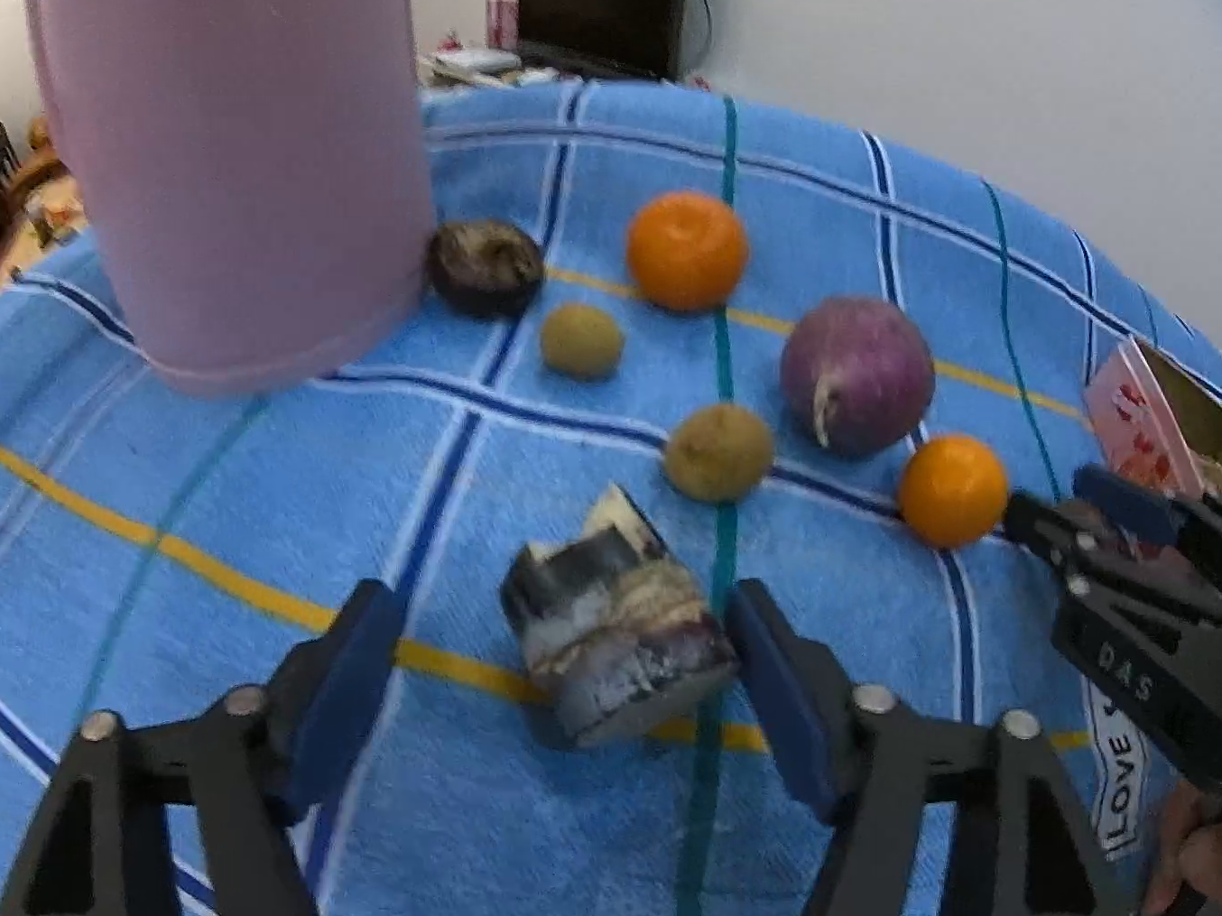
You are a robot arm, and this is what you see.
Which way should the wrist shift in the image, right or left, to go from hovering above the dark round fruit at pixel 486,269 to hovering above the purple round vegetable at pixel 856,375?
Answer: Right.
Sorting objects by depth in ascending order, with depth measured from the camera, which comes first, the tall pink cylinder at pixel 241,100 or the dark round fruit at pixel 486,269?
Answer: The tall pink cylinder.
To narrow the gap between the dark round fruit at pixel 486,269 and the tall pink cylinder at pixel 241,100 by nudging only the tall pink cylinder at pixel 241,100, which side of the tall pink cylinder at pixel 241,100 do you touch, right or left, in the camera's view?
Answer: Left.
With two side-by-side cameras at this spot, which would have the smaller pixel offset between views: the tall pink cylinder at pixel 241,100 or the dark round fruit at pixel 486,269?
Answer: The dark round fruit.
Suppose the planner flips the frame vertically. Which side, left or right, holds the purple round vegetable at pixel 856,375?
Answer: Right.
